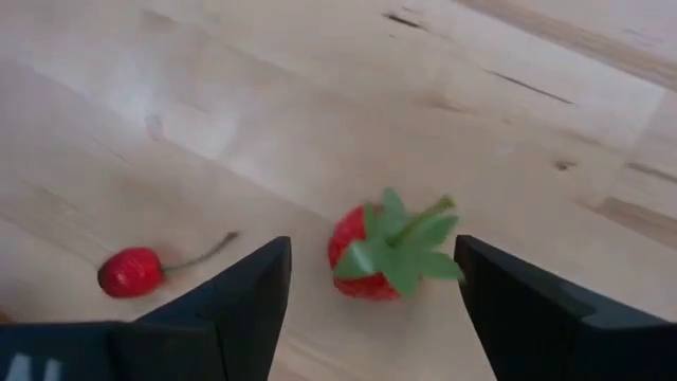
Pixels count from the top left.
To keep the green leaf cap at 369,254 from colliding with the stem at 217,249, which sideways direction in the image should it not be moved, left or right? left
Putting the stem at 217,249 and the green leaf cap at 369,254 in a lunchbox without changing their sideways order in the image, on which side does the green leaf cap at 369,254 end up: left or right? right
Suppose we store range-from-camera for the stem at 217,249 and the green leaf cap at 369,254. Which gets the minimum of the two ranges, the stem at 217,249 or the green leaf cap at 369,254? the green leaf cap
